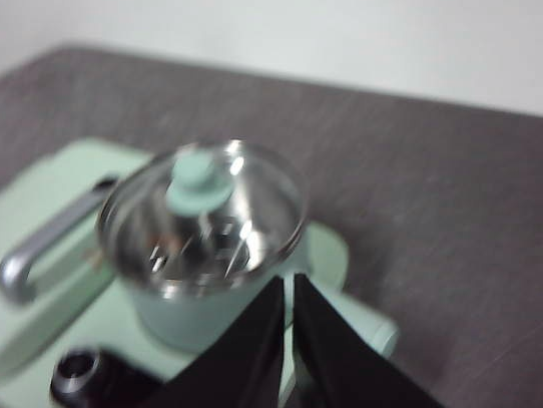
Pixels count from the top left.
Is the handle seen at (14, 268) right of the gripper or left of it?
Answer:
Left
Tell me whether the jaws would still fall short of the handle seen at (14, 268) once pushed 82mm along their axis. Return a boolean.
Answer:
True
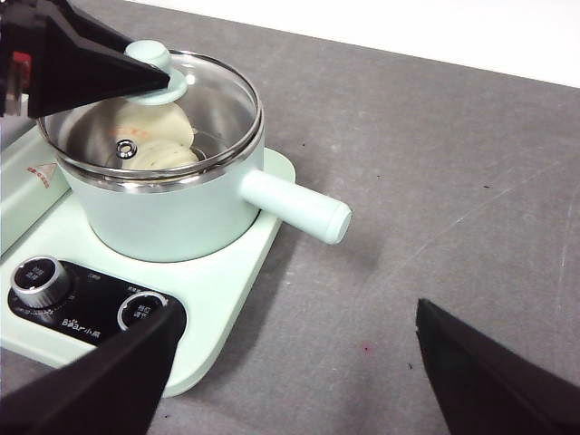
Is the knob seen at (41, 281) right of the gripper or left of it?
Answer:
Left
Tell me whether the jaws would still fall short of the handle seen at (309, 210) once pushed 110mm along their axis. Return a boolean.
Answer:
True
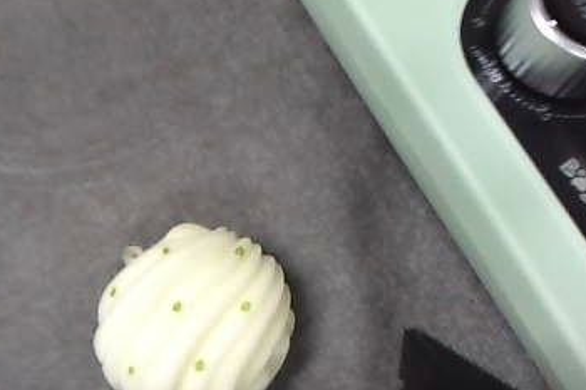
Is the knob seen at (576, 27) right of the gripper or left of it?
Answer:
Right
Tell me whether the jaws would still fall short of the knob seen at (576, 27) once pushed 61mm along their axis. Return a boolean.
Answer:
True
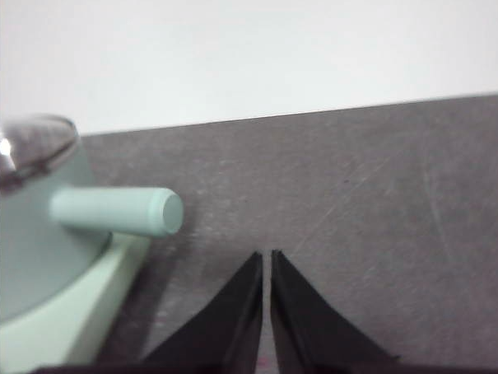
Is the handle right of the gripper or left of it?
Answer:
Left
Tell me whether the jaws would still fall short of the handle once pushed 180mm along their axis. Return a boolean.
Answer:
False
